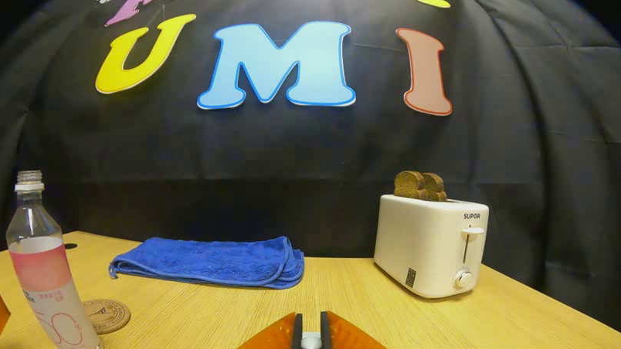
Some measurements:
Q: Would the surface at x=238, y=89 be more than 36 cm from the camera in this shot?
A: Yes
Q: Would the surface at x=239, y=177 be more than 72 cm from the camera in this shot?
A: No
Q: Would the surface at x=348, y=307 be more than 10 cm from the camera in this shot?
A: Yes
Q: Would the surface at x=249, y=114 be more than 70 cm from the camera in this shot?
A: No
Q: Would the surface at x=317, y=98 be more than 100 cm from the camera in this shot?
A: No
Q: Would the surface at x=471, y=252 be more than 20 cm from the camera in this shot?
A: Yes
